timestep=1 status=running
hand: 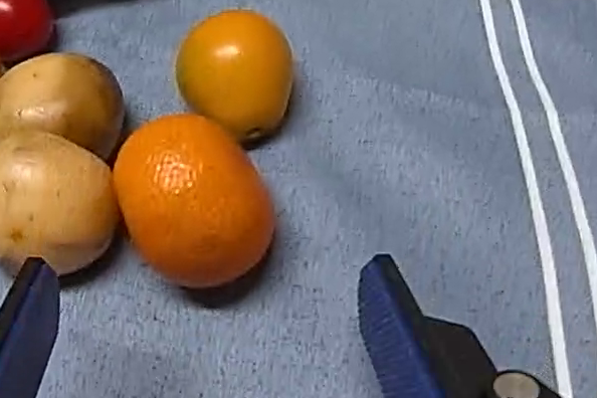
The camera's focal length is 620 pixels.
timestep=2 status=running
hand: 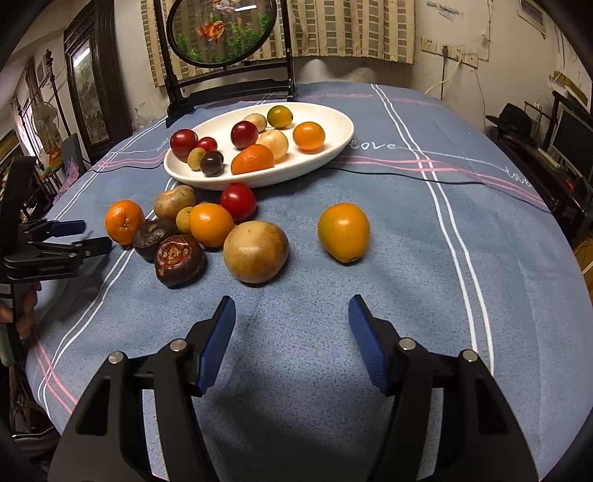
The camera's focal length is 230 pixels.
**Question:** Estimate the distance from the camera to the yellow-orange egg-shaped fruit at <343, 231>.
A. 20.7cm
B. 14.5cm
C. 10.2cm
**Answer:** B

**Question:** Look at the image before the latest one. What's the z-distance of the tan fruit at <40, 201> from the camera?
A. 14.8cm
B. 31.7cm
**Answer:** A

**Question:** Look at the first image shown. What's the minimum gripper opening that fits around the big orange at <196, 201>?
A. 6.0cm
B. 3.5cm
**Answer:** B

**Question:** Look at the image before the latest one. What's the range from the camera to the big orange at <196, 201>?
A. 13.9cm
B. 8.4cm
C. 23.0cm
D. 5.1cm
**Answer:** A

